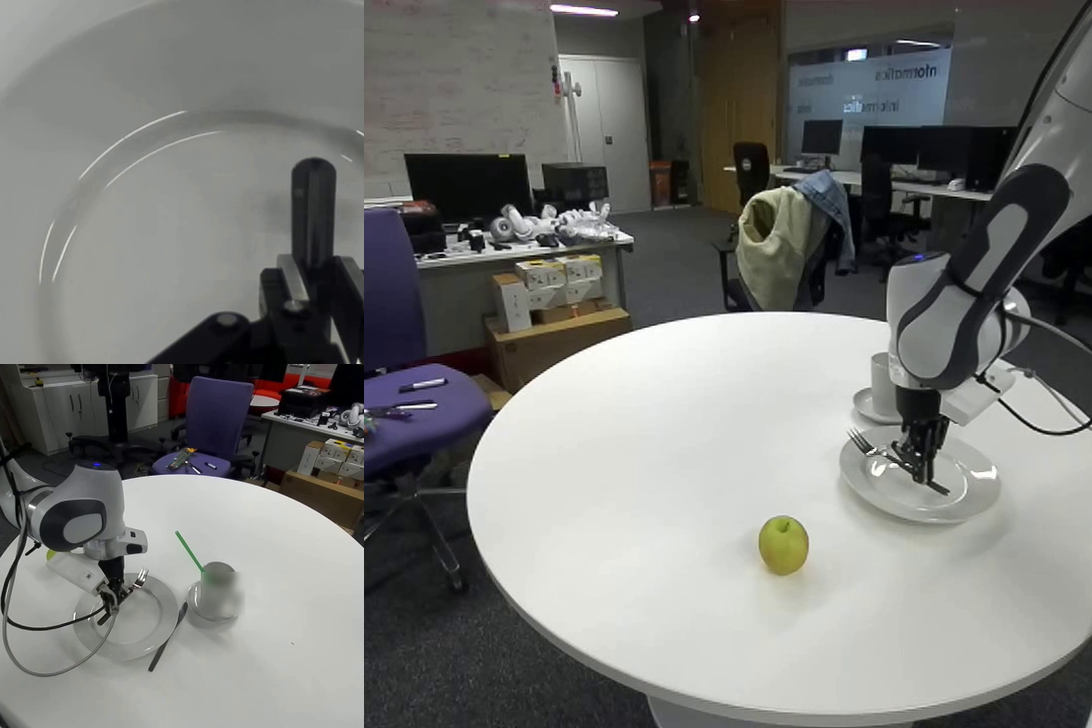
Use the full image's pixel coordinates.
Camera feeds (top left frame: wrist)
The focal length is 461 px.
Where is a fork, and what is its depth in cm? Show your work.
Position in the image: (314, 200)
Opposite edges: (311, 267), (314, 157)
Apparent span = sqrt((314 - 311)^2 + (267 - 157)^2) = 110 px
True span: about 3.9 cm
Depth = focal length * true span / apparent span = 461 * 3.9 / 110 = 16.3 cm
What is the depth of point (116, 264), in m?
0.205
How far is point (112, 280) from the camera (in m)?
0.206
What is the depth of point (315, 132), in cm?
18.7
